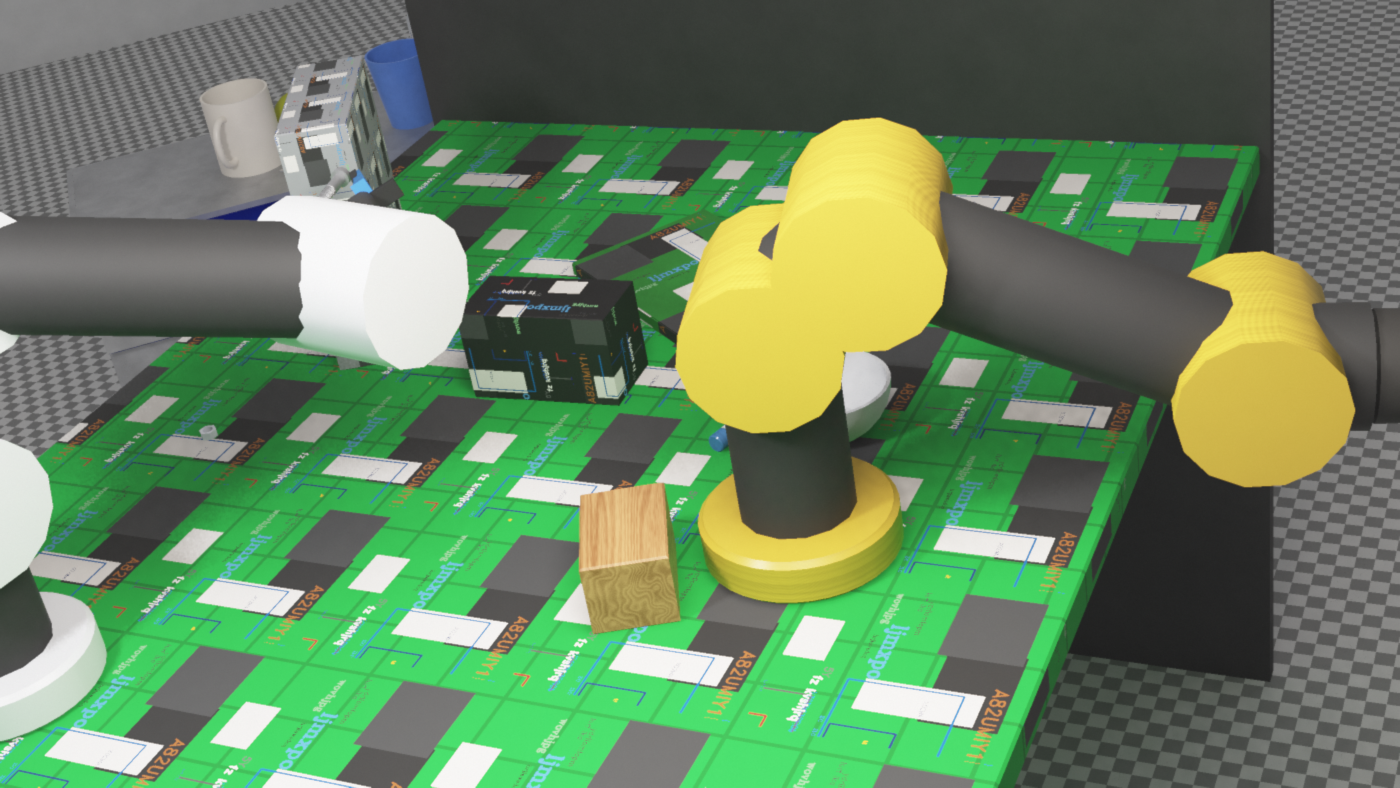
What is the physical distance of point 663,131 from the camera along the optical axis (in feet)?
6.711

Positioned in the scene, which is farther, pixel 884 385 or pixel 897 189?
pixel 884 385

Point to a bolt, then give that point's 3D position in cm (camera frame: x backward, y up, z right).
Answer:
(336, 182), at (-154.9, 16.9, -29.1)

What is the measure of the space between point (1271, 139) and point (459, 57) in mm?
864

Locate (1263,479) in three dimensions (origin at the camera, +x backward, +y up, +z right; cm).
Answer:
(-122.5, -5.4, 35.7)

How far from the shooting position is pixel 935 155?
4.096 ft

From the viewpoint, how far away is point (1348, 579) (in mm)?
2253

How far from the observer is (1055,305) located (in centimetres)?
119.9

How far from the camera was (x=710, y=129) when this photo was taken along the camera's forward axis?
2031 mm

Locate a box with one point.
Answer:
(553,339)

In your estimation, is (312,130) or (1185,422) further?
(312,130)

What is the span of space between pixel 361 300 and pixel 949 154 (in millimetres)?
835

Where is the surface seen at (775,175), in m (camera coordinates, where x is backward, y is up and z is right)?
(-1.908, 0.216, 0.074)

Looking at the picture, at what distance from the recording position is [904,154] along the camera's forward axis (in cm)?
121.6

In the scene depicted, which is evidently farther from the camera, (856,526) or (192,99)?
(192,99)

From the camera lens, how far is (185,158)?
272.2cm

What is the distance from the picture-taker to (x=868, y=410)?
1.435 meters

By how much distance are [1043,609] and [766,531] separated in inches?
7.61

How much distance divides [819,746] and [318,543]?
0.468 metres
